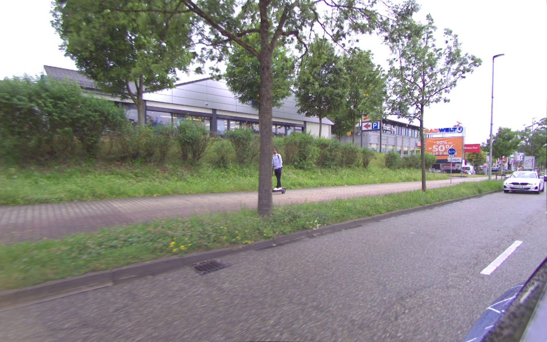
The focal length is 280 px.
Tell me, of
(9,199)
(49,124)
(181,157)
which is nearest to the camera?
(9,199)

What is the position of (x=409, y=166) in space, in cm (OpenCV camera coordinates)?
(1614, -19, 3266)

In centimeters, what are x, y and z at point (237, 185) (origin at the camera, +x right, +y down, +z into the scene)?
(-152, 82, 1341)

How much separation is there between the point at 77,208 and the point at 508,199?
18.5 metres

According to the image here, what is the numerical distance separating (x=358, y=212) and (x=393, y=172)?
22255mm

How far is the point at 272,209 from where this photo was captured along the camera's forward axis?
6932mm

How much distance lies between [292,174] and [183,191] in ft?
29.8

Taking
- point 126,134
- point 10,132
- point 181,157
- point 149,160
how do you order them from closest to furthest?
point 10,132, point 126,134, point 149,160, point 181,157

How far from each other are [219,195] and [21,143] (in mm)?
7812

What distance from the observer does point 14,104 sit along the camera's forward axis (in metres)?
10.2

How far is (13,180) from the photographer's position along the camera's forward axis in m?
9.62

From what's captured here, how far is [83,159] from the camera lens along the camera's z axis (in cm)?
1242

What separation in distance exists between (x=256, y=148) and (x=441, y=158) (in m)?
37.1

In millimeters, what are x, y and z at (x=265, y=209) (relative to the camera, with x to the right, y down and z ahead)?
(-117, 981, 6842)

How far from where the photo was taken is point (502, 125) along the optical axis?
2620 centimetres

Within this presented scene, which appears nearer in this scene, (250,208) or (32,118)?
(250,208)

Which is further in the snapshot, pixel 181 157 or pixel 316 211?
pixel 181 157

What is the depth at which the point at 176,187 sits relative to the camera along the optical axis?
11.5 metres

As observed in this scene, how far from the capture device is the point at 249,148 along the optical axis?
1760cm

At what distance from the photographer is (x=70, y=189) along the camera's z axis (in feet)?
30.6

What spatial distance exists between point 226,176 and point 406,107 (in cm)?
960

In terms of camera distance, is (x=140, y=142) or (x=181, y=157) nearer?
(x=140, y=142)

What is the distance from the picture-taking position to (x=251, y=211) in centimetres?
753
